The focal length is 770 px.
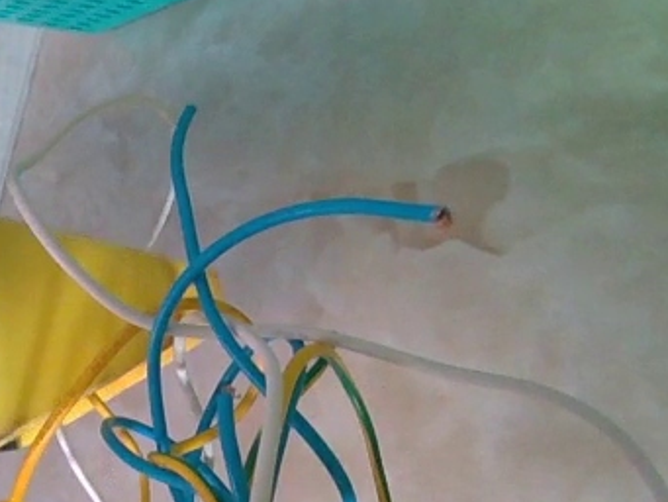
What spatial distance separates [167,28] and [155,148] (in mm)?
62

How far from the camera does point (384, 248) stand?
23.3cm

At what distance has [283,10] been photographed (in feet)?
0.986

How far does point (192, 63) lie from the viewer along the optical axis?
339 mm

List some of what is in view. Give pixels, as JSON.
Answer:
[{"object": "cables", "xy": [228, 428]}]

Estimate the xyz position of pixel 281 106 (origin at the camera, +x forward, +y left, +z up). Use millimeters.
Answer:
(287, 20, 53)

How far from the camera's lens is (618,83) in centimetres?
19.3

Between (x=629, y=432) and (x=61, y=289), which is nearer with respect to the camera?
(x=61, y=289)

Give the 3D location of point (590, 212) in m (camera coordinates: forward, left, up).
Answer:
(0.189, -0.059, 0.009)

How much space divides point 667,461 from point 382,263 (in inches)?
3.76

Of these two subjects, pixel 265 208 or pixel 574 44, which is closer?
pixel 574 44

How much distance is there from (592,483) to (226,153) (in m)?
0.188

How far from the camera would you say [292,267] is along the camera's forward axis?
25.9cm

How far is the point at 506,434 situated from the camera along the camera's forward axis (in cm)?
19.0

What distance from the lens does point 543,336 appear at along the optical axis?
0.189 metres

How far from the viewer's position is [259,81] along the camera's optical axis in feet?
0.984

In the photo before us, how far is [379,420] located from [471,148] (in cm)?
7.9

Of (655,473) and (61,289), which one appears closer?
(61,289)
